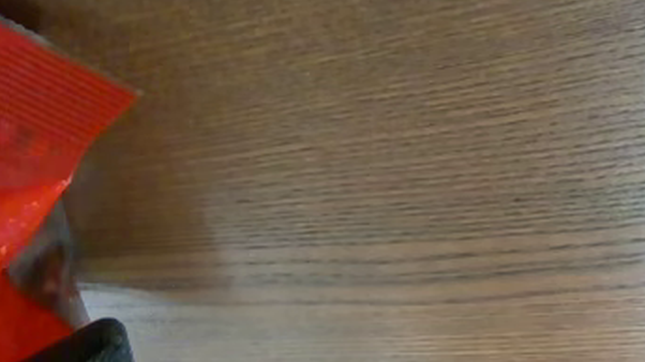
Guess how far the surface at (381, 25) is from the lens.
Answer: Depth: 0.15 m.
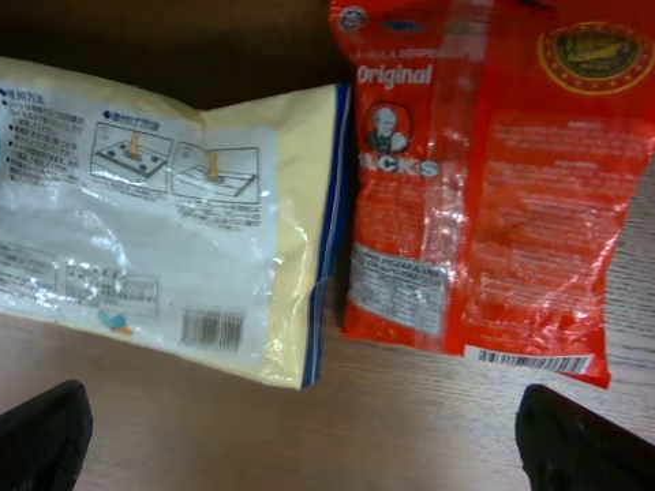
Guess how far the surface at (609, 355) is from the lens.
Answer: Depth: 0.22 m.
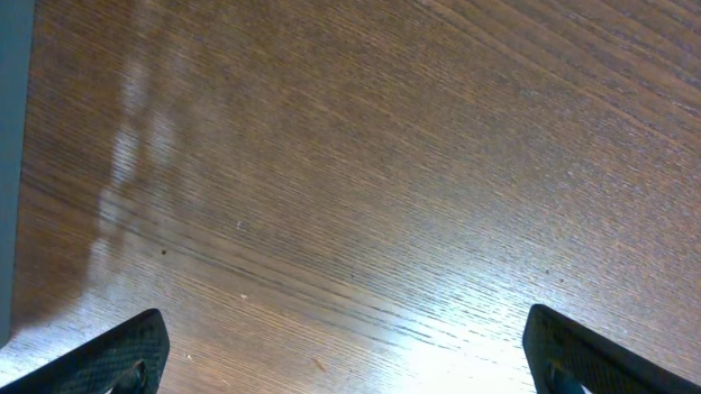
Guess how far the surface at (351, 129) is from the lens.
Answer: Depth: 0.18 m.
